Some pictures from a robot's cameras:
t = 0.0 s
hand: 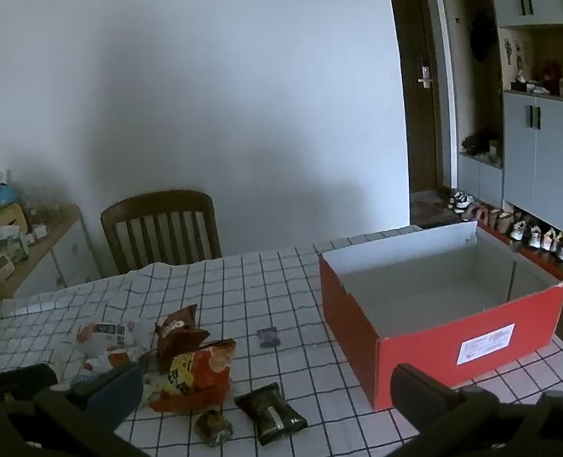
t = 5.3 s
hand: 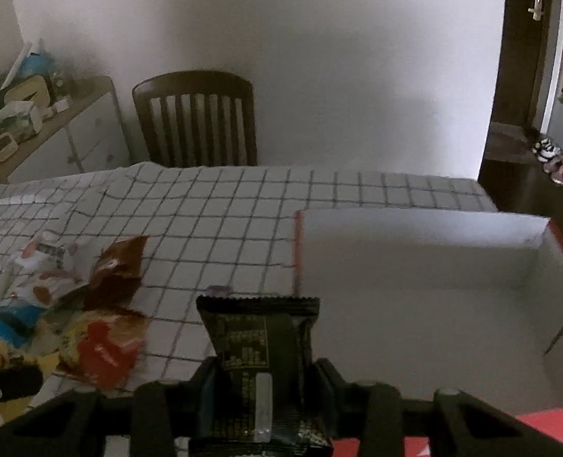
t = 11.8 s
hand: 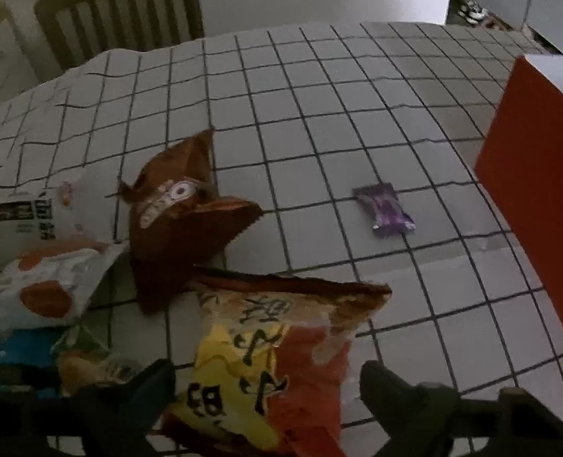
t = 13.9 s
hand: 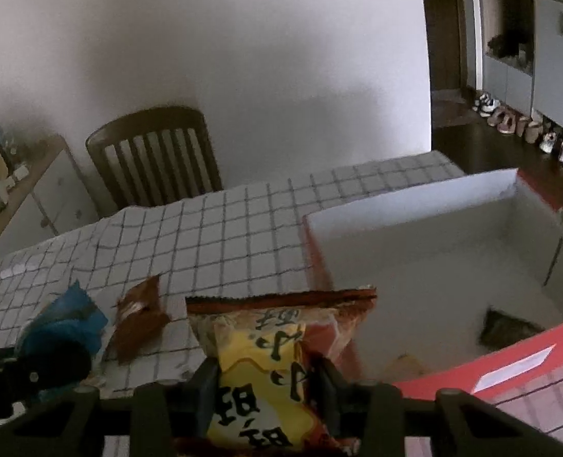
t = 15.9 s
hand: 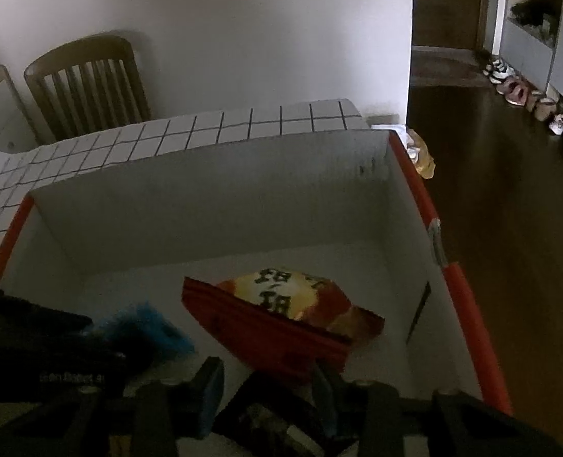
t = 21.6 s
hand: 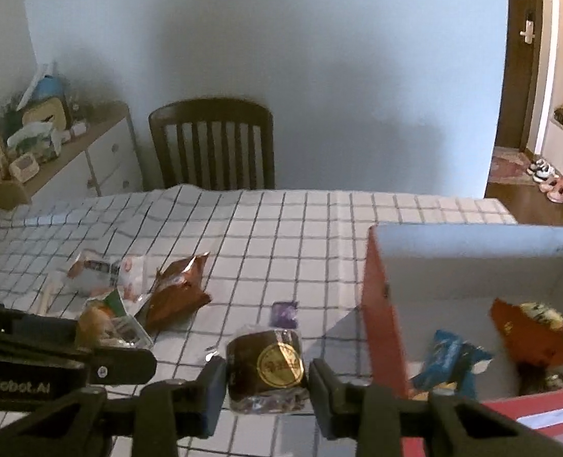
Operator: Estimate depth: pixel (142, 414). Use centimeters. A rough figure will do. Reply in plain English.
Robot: Close to 7 centimeters.
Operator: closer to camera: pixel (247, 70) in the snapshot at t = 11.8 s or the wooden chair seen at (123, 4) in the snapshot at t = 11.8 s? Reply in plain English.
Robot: That would be pixel (247, 70) in the snapshot at t = 11.8 s.
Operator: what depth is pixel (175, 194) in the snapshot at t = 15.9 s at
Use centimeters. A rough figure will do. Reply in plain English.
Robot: That's 27 centimeters.
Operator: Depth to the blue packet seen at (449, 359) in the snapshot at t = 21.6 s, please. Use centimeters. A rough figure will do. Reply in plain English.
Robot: Somewhere near 32 centimeters.
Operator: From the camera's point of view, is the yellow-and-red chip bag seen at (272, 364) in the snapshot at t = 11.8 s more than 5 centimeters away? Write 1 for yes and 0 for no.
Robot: 1
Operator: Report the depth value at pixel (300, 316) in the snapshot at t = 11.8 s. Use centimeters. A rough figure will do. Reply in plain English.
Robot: Roughly 13 centimeters.
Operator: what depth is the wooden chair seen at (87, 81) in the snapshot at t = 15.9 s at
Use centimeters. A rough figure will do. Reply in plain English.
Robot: Somewhere near 102 centimeters.
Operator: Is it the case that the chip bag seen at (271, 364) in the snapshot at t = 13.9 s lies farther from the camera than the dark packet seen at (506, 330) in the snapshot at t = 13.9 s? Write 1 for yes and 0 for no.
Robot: 0
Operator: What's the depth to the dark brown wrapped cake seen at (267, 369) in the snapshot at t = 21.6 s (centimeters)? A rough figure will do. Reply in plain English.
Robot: About 13 centimeters from the camera.
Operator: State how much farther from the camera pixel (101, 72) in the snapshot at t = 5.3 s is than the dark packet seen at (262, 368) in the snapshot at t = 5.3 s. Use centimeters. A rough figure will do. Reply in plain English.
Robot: Pixel (101, 72) in the snapshot at t = 5.3 s is 104 centimeters farther back.
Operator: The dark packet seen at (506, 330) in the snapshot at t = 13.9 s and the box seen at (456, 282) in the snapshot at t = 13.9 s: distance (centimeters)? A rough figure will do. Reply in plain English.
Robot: 10 centimeters
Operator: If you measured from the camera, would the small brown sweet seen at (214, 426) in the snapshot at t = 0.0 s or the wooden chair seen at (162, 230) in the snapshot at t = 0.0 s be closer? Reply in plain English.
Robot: It looks like the small brown sweet is nearer.
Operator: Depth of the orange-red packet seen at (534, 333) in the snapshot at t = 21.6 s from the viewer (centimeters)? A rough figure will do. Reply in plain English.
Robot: The orange-red packet seen at (534, 333) in the snapshot at t = 21.6 s sits about 30 centimeters away.
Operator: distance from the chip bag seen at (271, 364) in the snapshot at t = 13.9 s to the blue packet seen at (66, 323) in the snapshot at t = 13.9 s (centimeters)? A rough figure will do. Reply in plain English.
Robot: roughly 11 centimeters
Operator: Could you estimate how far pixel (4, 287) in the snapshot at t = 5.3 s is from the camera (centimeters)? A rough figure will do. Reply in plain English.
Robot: Somewhere near 45 centimeters.
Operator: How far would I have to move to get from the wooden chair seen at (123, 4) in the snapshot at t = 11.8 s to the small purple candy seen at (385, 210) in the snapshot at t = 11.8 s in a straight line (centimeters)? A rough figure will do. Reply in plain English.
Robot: approx 94 centimeters
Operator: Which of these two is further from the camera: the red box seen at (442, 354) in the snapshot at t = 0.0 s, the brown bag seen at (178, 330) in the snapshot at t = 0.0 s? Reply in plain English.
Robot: It would be the brown bag.
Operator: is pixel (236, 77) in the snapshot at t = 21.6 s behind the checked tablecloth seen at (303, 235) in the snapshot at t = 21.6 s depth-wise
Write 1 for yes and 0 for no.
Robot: 1
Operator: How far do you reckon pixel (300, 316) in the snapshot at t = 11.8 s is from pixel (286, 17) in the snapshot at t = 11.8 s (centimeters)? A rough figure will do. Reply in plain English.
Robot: The distance is about 108 centimeters.
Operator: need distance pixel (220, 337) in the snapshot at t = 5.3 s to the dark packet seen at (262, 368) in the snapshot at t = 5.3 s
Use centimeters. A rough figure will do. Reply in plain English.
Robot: Roughly 2 centimeters in a straight line.
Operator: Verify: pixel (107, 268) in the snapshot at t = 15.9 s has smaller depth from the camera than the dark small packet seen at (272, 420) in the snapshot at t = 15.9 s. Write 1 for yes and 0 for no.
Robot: 0
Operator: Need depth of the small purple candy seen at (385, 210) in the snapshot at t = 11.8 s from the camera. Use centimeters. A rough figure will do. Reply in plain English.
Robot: Approximately 24 centimeters.
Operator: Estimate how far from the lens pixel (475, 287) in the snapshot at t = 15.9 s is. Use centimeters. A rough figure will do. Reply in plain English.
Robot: I'd estimate 112 centimeters.
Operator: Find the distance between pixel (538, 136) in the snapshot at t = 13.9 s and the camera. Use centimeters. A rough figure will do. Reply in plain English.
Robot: The depth is 200 centimeters.
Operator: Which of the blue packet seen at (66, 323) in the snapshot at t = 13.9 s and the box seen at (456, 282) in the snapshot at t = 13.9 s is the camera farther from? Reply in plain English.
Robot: The box, by depth.
